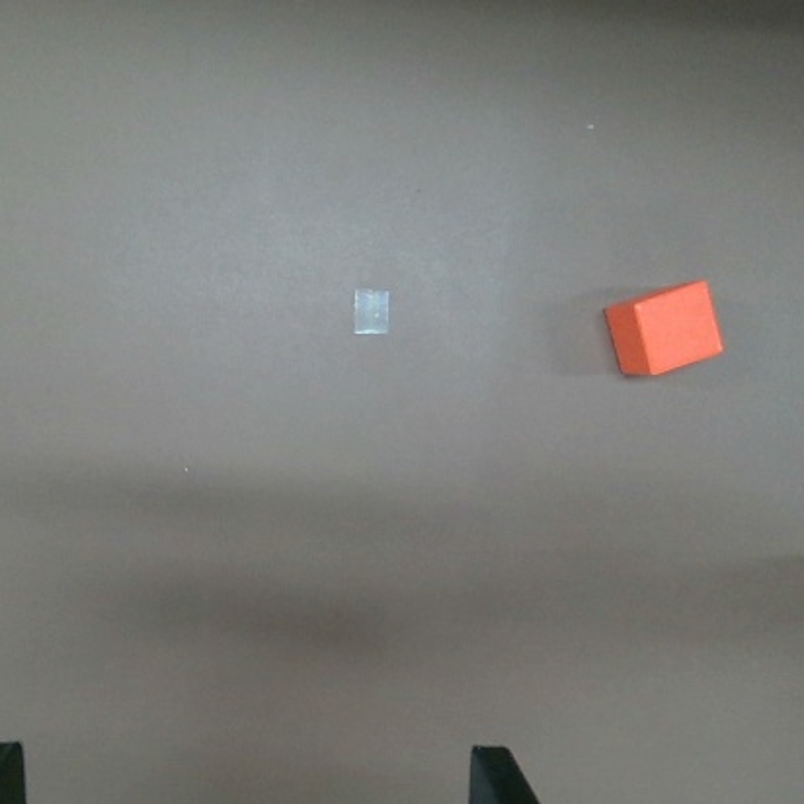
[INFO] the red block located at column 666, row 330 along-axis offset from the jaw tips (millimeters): 326
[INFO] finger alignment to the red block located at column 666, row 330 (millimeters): right 244, up 127
